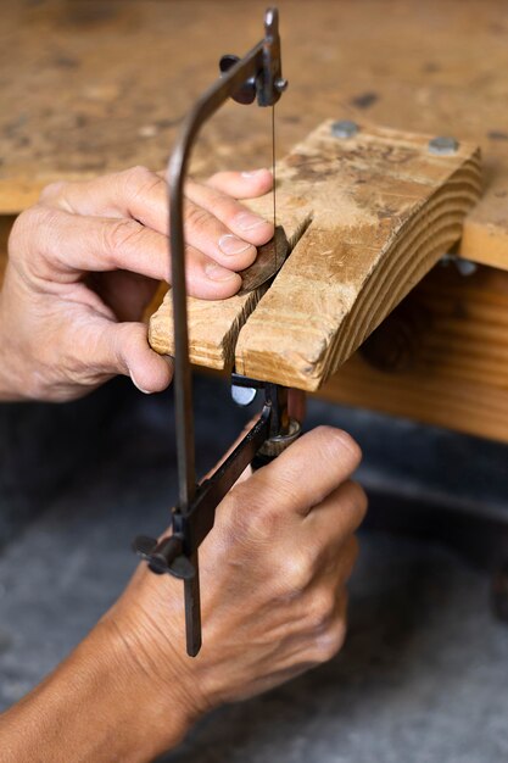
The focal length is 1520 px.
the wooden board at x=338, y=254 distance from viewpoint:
53 centimetres
